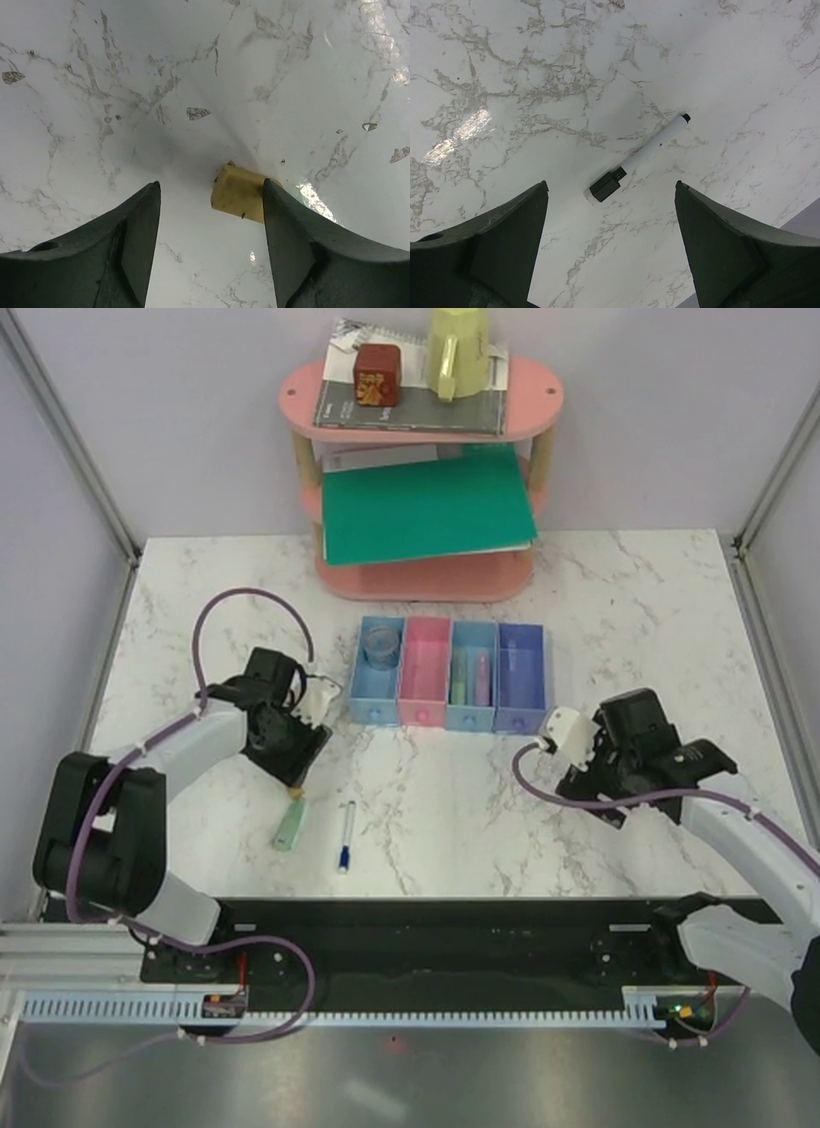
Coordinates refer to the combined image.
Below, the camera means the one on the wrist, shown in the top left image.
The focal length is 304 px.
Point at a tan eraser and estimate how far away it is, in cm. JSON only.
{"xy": [236, 191], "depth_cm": 15.3}
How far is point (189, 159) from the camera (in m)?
0.16
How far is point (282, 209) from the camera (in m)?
0.11
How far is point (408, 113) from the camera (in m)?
0.14
